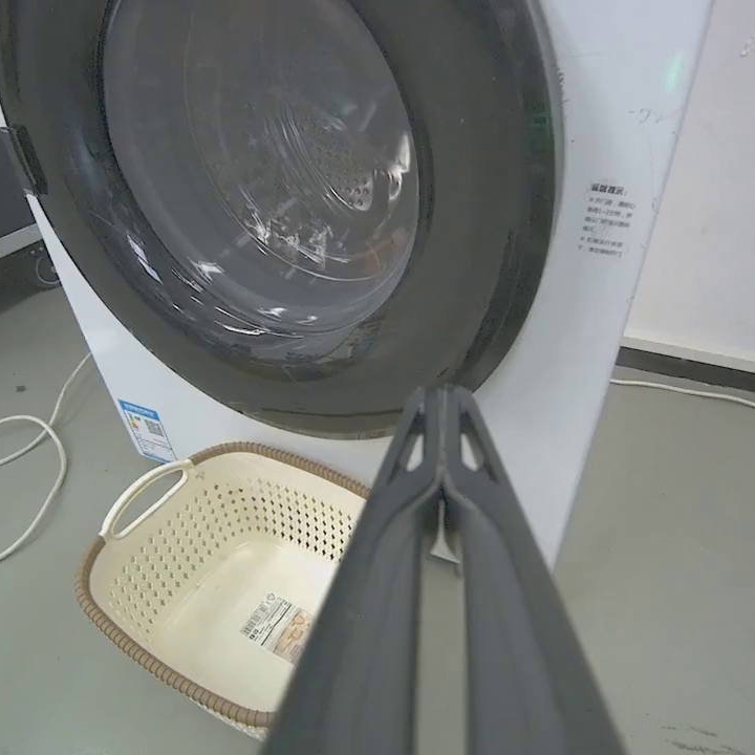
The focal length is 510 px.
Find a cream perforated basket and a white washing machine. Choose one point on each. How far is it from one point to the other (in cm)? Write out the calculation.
Cream perforated basket: at (201, 588), depth ≈ 61.7 cm
White washing machine: at (345, 179), depth ≈ 42.2 cm
Offset across the image ≈ 46.8 cm
Depth offset = 61.7 - 42.2 = 19.5 cm
Total distance = √(offset across the image² + depth offset²) = √(46.8² + 19.5²) = 50.7 cm
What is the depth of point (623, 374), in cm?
96.6
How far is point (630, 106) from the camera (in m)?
0.296
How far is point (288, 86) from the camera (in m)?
0.396
